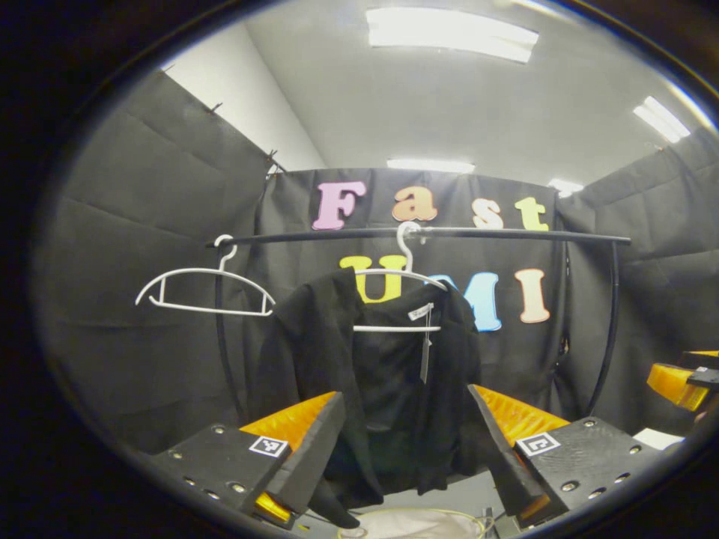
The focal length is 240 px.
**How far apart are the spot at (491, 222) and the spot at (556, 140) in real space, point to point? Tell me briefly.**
~2.26 m

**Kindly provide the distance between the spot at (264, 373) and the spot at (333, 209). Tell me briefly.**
Around 1.18 m.

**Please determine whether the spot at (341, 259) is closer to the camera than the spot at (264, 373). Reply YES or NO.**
NO.

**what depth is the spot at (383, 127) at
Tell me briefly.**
That's 2.34 m.

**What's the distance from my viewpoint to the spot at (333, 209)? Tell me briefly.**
About 1.32 m.

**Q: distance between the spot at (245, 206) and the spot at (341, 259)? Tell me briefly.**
It's about 0.70 m.

